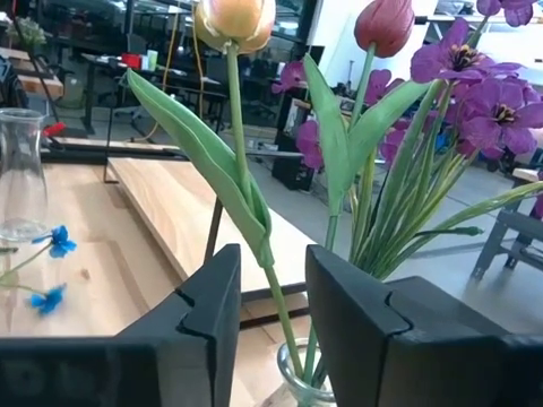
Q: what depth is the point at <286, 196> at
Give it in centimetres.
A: 342.0 centimetres
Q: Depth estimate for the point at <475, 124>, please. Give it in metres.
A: 0.179 metres
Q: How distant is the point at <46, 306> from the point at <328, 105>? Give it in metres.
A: 0.298 metres
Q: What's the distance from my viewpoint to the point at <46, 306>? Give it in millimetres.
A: 318 millimetres
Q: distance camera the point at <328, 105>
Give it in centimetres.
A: 22.3 centimetres
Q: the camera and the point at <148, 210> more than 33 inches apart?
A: no
